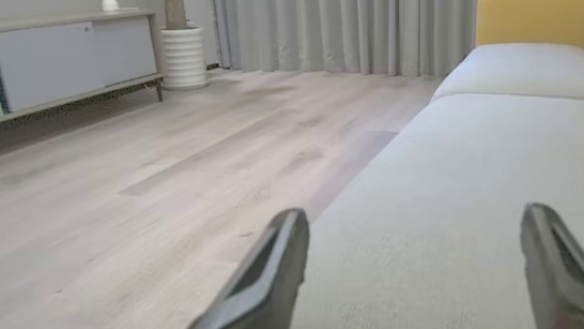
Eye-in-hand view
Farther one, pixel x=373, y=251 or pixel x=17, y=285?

Pixel x=17, y=285.

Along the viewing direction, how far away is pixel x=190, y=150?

2.30m.

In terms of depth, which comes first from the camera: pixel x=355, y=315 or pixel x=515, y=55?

Pixel x=355, y=315.

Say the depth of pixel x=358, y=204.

0.77m.

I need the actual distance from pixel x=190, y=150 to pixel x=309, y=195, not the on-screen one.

0.74m.

